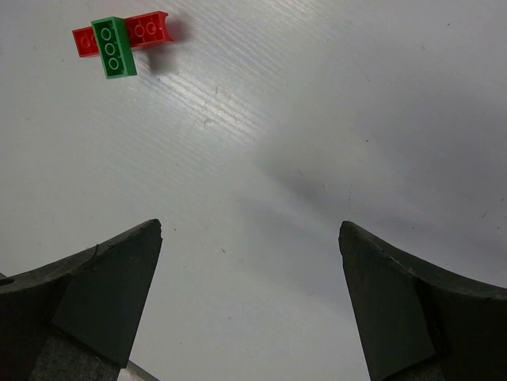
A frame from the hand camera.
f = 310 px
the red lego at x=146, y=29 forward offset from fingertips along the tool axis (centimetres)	10.3
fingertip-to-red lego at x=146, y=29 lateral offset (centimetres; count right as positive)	-6.1
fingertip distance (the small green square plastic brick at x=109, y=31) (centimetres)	13.7
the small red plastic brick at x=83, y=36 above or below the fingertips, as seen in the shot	above
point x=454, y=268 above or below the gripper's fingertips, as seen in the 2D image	below
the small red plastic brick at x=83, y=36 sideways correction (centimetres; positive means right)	-10.5
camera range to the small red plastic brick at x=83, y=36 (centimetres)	19.2
